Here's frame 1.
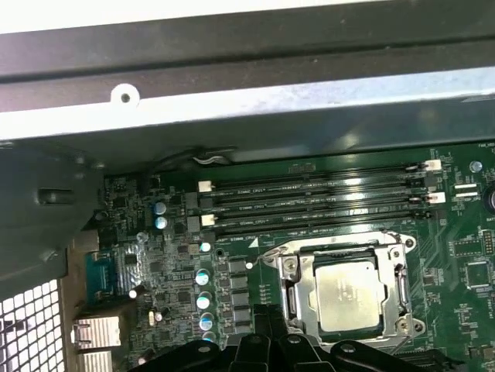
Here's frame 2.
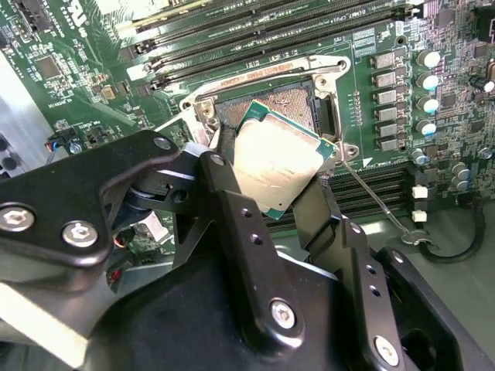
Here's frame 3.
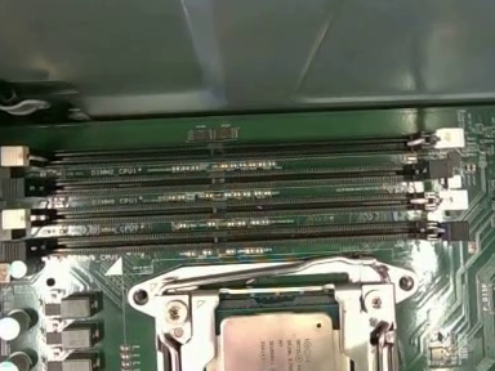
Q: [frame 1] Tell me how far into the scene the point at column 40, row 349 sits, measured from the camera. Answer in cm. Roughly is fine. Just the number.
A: 15
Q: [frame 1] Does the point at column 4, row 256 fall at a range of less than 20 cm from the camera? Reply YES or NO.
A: YES
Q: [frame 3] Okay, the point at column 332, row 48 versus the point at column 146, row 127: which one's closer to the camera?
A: point at column 332, row 48
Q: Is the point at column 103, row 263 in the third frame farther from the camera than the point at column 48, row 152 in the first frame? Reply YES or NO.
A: YES
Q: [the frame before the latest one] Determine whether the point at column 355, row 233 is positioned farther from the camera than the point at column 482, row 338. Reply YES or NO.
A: NO
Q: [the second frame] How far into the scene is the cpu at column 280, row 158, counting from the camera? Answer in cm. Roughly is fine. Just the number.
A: 14
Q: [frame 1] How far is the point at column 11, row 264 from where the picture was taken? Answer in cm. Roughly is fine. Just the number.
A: 11
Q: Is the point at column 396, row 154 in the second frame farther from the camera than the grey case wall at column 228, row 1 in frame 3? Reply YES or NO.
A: YES
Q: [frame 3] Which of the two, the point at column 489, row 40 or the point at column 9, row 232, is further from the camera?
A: point at column 9, row 232
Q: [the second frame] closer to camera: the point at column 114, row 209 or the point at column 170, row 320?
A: point at column 170, row 320
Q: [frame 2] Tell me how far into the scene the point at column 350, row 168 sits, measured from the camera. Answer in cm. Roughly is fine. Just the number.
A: 19
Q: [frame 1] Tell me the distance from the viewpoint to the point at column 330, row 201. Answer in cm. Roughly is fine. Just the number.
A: 20
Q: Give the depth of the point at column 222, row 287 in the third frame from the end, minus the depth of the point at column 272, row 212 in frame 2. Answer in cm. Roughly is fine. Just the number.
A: 4
